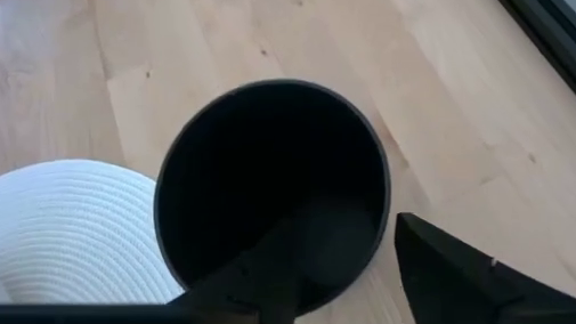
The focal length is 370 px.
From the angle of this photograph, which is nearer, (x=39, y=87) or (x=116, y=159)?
(x=116, y=159)

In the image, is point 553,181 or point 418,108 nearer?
point 553,181

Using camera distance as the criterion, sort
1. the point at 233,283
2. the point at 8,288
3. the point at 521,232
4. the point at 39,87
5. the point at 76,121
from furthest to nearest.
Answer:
the point at 39,87 > the point at 76,121 > the point at 8,288 > the point at 521,232 > the point at 233,283

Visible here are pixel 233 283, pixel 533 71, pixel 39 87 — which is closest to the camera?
pixel 233 283

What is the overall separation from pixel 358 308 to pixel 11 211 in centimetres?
26.8

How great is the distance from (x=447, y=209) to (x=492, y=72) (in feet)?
0.305

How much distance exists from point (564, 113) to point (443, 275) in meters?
0.193

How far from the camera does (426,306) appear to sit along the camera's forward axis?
8.2 cm

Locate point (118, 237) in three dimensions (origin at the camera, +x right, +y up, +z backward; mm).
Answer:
(-116, -52, -259)

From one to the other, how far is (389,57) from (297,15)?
8.0 cm

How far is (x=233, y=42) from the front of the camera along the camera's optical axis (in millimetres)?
287

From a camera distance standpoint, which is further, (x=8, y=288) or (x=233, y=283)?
(x=8, y=288)

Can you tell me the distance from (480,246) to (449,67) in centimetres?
11.4

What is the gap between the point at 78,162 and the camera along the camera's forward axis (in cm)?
28.8

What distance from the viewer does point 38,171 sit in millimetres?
296

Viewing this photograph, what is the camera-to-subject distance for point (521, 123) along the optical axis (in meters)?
0.210

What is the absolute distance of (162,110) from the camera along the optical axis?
28.6 centimetres

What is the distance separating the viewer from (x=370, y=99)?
0.792 feet

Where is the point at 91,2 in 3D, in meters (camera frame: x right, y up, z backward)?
(-0.177, 0.145, -0.345)

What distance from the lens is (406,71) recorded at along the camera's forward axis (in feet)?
0.788

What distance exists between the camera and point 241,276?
0.068 m

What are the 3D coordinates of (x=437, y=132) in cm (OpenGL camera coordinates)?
(9.3, 1.8, -22.3)
